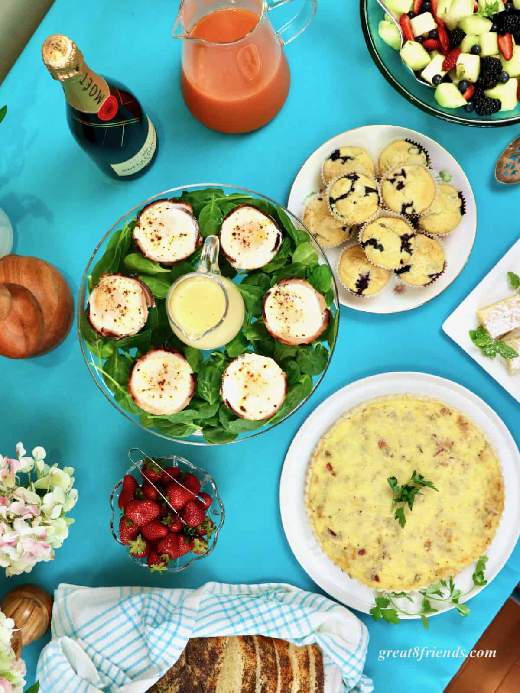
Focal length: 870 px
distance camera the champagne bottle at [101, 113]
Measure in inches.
38.8 in.
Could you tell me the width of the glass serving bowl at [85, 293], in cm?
30.4 cm.
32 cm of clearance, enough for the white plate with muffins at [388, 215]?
Yes.
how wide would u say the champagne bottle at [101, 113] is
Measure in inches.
3.3 in.
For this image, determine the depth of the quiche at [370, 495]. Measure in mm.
1126 mm.
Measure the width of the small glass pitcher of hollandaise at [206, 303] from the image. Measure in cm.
8.0 cm.
